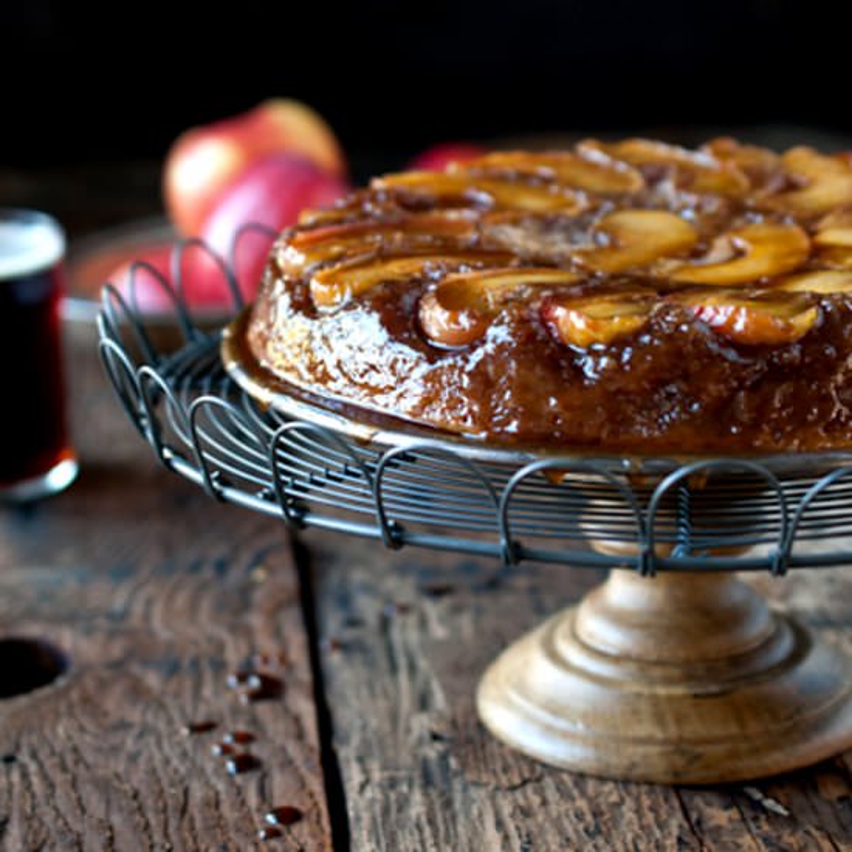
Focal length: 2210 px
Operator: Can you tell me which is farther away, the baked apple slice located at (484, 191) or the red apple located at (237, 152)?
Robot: Farther: the red apple
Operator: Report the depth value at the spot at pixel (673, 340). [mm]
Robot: The depth is 558 mm.
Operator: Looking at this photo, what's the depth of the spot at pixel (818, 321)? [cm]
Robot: It's 56.0 cm away.
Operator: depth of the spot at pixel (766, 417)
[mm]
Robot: Maybe 559 mm.
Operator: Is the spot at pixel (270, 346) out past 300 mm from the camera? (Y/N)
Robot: Y
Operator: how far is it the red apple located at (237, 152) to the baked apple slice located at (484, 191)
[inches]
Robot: Looks like 13.1 in.
